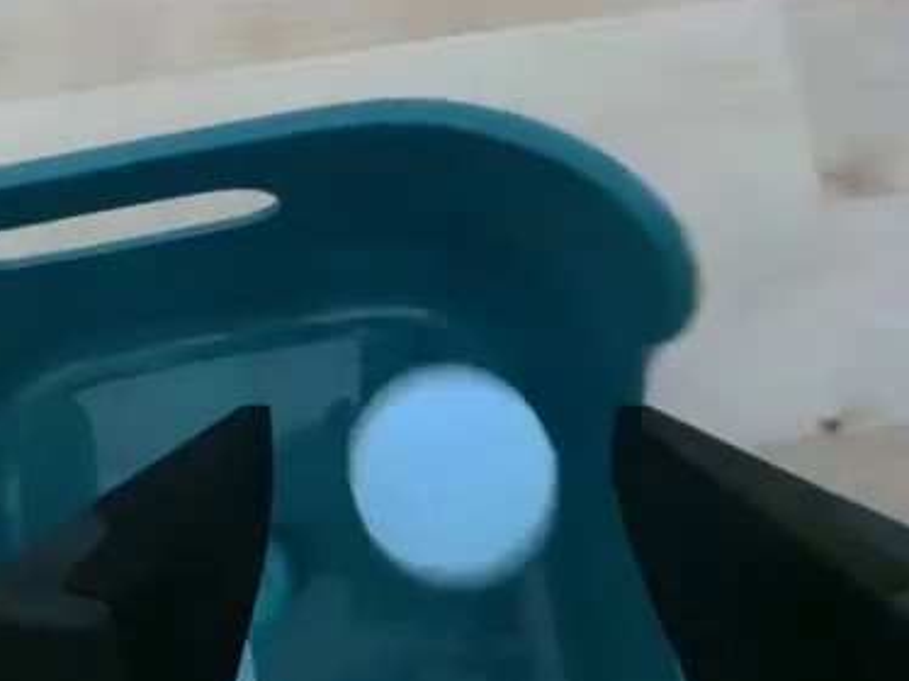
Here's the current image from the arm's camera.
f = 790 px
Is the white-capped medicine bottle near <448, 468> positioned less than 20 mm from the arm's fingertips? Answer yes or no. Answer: yes
